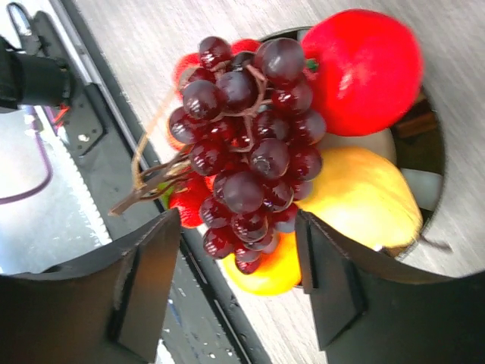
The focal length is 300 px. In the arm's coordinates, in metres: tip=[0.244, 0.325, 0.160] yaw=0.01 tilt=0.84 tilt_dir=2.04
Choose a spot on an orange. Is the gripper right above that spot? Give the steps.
Orange: at (278, 273)
Where the gripper would land: (243, 214)
Gap right in the picture ≈ -0.004 m
Gap up in the picture ≈ -0.062 m
Picture right, in the arm's axes = (cos(yaw), sin(yaw)) = (cos(0.01), sin(0.01)) = (1.000, 0.010)
Picture up, in the arm's axes = (-sin(yaw), cos(yaw)) = (-0.010, 1.000)
Move = gap right × picture right + gap up × picture up = -0.004 × (1.000, 0.010) + (-0.062) × (-0.010, 1.000) = (-0.003, -0.062) m
New position = tip + move = (0.244, 0.325) + (-0.003, -0.062) = (0.241, 0.263) m
Distance to move = √((-0.003)² + (-0.062)²) = 0.062 m
Lined up (within 0.02 m)? 0.062 ≥ 0.02, so no
